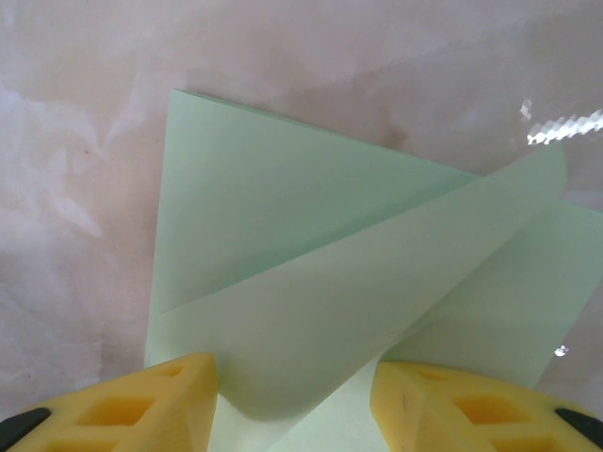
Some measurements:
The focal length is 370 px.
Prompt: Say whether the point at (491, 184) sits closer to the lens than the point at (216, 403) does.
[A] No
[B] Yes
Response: B

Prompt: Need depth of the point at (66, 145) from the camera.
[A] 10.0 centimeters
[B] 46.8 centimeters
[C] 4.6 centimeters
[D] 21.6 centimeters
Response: A

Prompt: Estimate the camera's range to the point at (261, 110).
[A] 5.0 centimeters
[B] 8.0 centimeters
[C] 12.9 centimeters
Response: B

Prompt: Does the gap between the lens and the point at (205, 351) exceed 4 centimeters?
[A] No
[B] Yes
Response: B

